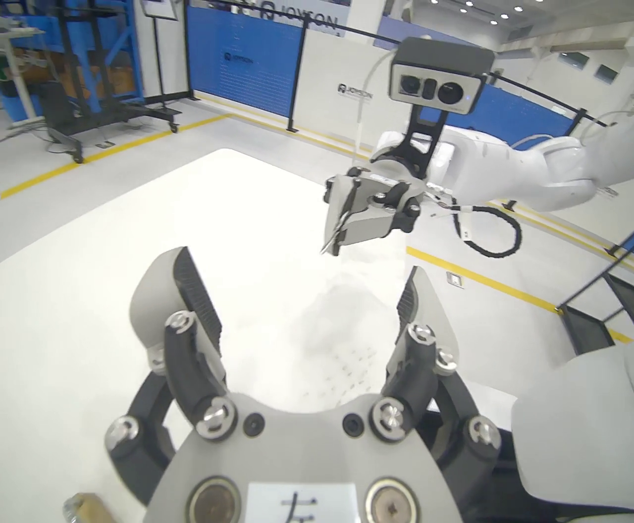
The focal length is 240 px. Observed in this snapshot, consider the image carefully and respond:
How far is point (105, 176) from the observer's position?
1.670 meters

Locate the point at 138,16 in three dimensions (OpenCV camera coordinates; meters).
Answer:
(-1.846, -2.664, 2.270)

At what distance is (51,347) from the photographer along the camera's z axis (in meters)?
0.253

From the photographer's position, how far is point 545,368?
1331 millimetres

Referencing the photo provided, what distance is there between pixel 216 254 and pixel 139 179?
6.109 ft

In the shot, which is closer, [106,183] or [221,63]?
[106,183]

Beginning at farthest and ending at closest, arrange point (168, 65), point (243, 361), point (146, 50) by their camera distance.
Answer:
point (168, 65)
point (146, 50)
point (243, 361)

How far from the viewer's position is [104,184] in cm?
160.4

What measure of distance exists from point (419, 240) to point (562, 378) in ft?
5.954

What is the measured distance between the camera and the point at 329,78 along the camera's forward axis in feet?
9.056

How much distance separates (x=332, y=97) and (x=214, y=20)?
5.832 feet

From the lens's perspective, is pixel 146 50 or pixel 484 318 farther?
pixel 146 50

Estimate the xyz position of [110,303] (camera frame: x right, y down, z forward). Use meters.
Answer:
(-0.267, 0.055, 0.308)

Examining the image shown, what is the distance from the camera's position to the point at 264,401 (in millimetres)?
277

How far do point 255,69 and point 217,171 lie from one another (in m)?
3.316

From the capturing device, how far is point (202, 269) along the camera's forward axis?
15.19 inches

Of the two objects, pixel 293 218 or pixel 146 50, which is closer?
pixel 293 218

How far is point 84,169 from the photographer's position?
166.4cm

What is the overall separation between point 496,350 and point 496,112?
2.691 metres

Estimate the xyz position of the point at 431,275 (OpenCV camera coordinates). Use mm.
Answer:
(895, 93, 1712)

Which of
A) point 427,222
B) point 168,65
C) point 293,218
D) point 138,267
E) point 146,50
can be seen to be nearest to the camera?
point 138,267

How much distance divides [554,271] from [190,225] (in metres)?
3.242

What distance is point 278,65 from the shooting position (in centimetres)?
286.1
